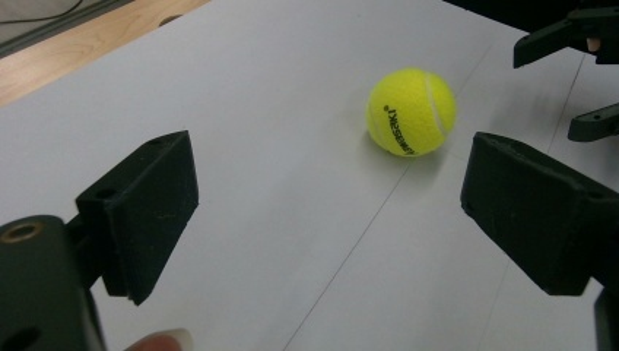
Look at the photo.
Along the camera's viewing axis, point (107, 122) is 25.9 cm out.
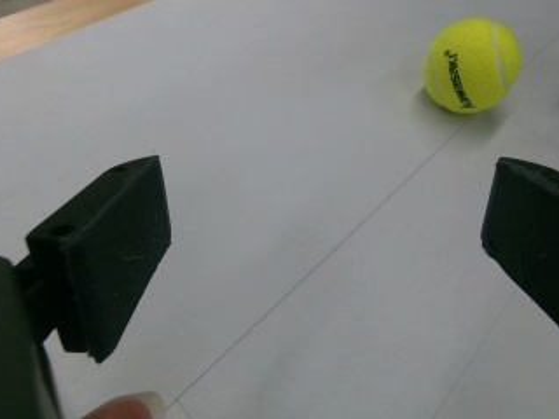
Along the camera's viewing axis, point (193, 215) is 22.9 cm out.
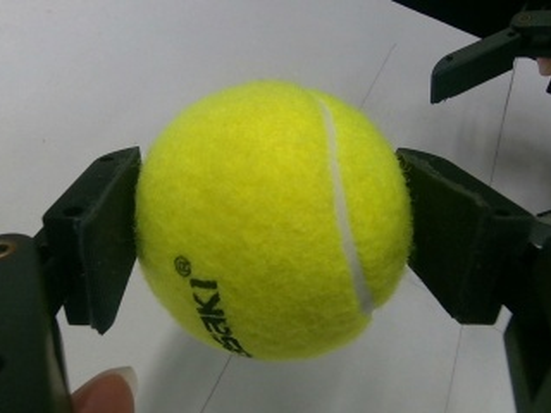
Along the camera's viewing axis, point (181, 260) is 8.0 cm out.
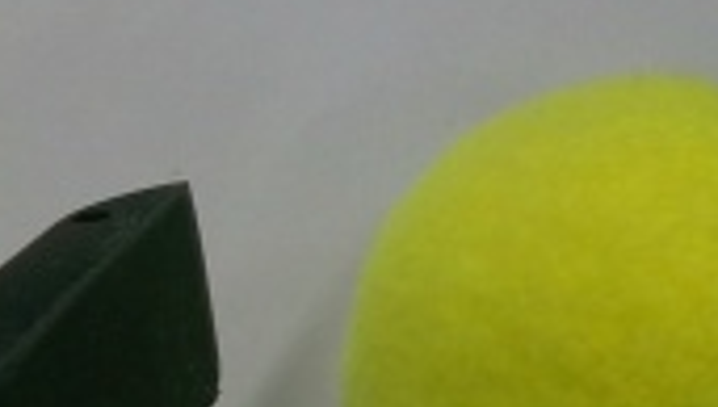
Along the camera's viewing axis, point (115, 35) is 15.6 cm out.
